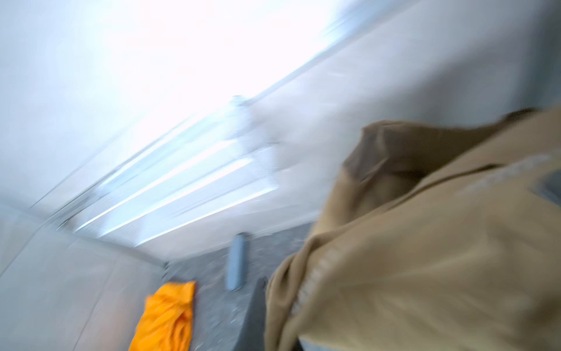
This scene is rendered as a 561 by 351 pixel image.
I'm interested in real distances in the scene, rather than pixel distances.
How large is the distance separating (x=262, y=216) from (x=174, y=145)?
0.339 metres

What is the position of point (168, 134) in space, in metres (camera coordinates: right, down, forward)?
(-0.203, -0.078, 0.400)

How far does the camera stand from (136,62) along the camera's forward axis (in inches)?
12.26

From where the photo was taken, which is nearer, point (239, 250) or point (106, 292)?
point (239, 250)

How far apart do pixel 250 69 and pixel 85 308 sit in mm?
886

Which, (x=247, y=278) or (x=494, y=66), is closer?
(x=494, y=66)

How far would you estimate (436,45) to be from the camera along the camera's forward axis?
0.993 feet

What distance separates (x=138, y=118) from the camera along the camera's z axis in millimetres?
380

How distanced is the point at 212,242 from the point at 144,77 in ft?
1.932

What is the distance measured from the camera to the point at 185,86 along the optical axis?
1.105 feet

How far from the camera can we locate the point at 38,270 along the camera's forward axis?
59.1 cm

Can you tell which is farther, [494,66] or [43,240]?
[43,240]

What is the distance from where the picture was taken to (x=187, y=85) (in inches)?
13.26

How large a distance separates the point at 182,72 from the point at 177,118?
8.6 cm

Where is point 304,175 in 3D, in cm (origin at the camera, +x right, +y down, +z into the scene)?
(9.2, 0.1, 50.5)

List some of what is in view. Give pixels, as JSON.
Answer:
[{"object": "khaki shorts", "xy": [425, 243]}]

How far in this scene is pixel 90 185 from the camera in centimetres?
52.7

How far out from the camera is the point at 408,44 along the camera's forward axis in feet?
0.990
